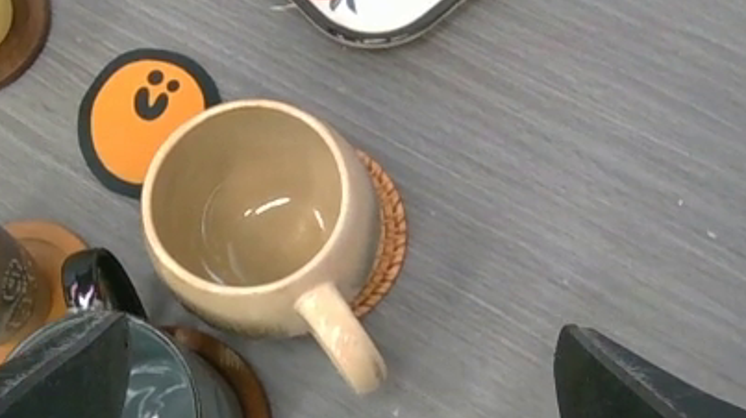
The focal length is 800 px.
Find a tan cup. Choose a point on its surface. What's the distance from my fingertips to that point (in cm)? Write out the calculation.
Where the fingertips would meet: pixel (334, 341), depth ≈ 14.9 cm
Tan cup: pixel (261, 202), depth ≈ 40.5 cm
Ahead = object depth - fingertip depth = 40.5 - 14.9 = 25.6 cm
Right of the fingertips ≈ -4.2 cm
Down from the fingertips ≈ -4.1 cm
Straight-line distance = √(ahead² + right² + down²) = √(25.6² + (-4.2)² + (-4.1)²) = 26.3 cm
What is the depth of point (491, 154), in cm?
41.6
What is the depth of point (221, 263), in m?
0.378
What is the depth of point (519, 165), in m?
0.412
